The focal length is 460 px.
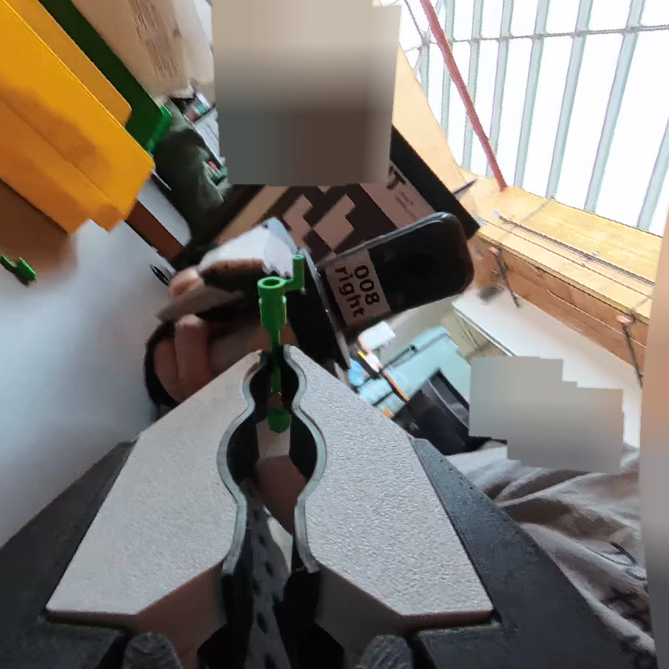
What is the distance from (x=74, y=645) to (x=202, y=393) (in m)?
0.061

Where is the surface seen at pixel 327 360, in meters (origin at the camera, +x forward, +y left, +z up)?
(0.244, 0.006, -0.017)

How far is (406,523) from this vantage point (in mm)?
76

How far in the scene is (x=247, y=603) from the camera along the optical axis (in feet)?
0.710

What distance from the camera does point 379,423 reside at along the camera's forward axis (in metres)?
0.100

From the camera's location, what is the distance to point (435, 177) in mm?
598

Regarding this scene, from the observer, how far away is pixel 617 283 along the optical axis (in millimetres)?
5323

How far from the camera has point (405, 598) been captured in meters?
0.063

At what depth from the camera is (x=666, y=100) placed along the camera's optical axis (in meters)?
5.053

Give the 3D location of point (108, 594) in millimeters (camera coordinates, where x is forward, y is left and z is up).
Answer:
(58, 32, -38)

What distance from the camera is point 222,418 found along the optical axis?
9.8 centimetres

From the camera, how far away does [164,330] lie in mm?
277

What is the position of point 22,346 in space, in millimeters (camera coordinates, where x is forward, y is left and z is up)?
(241, 176, -9)
